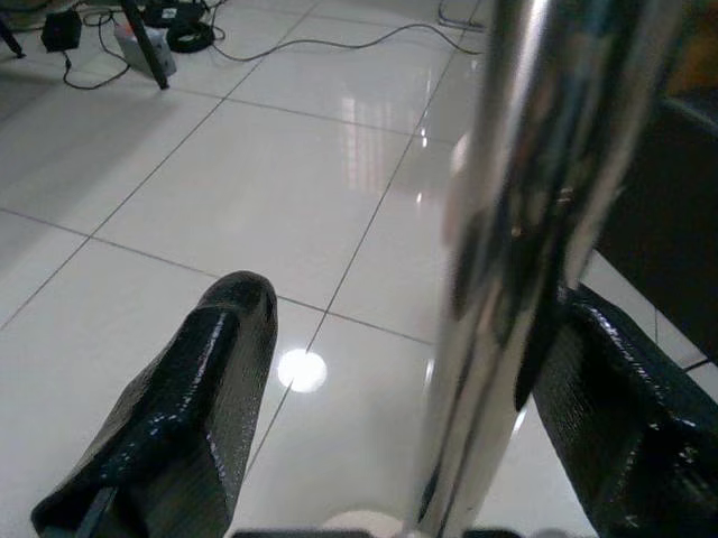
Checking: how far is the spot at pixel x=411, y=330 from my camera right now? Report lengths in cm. 78.5 cm
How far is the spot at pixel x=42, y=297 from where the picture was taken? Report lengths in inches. 33.5 in
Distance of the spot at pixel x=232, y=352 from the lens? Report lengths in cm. 6.8 cm
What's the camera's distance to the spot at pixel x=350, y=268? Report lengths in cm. 86.2 cm
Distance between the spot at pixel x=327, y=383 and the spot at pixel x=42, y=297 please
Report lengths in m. 0.570 m
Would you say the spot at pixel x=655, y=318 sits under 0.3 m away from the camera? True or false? False
